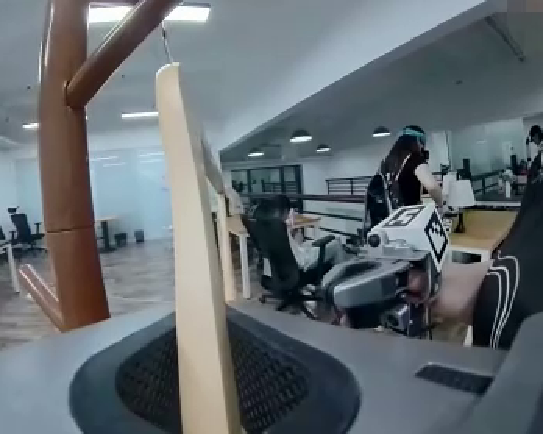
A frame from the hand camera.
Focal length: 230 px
[INFO] the rack peg near x=122, y=39 distance from viewpoint: 3.4 inches.
[INFO] the point at x=251, y=75 depth from viewpoint: 144.1 inches.
[INFO] the point at x=283, y=177 observed depth: 282.2 inches.
[INFO] measured depth of the point at x=31, y=155: 135.1 inches.
